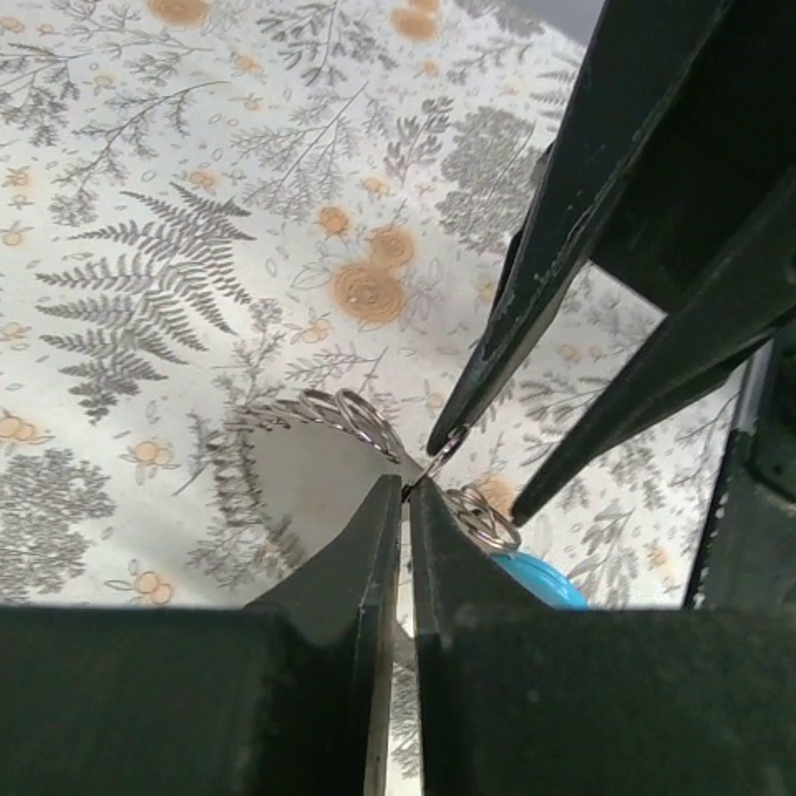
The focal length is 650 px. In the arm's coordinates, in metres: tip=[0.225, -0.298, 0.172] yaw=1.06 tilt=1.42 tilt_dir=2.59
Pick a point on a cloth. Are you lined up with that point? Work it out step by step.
Cloth: at (166, 211)
Going straight down, the gripper lands at: (307, 628)
Offset right in the image ≈ -0.100 m
Offset up in the image ≈ 0.221 m
Image right, in the arm's axes = (cos(yaw), sin(yaw)) = (cos(1.06), sin(1.06)) = (0.489, 0.872)
Image up, in the arm's axes = (-sin(yaw), cos(yaw)) = (-0.872, 0.489)
Move = offset right * image right + offset up * image up = -0.100 * (0.489, 0.872) + 0.221 * (-0.872, 0.489) = (-0.242, 0.021) m
New position = tip + move = (0.225, -0.298) + (-0.242, 0.021) = (-0.017, -0.277) m
Length of the move = sqrt((-0.242)^2 + 0.021^2) = 0.243 m
Lined up (within 0.02 m)? 0.243 >= 0.02, so no
